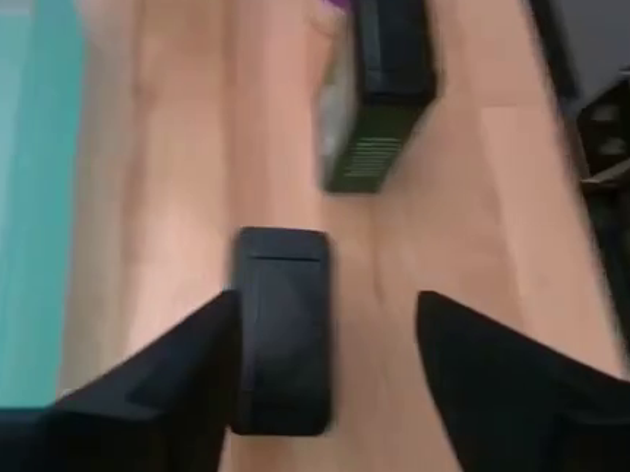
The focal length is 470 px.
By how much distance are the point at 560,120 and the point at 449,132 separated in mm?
66

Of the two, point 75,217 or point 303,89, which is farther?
point 303,89

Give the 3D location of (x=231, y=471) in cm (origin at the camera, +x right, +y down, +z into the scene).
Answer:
(-3.4, 9.5, 18.8)

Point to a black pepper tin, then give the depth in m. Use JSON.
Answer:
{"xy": [281, 326], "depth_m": 0.129}

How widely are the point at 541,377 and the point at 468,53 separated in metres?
0.25

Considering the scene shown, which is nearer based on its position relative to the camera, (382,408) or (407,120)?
(407,120)

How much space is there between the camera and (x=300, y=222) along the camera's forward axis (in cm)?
22.8

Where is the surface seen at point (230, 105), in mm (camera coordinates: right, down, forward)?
(-44, -68, 244)

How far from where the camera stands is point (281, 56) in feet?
0.85

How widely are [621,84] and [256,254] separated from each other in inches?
7.86

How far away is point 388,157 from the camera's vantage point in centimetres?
20.0

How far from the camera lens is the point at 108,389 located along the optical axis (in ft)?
0.20

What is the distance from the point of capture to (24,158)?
21.5cm

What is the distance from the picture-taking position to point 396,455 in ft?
0.66

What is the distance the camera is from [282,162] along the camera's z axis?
0.24 m

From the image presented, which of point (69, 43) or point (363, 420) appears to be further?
point (69, 43)

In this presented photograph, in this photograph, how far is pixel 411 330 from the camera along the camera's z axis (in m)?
0.22

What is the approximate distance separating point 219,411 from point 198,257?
13.7cm
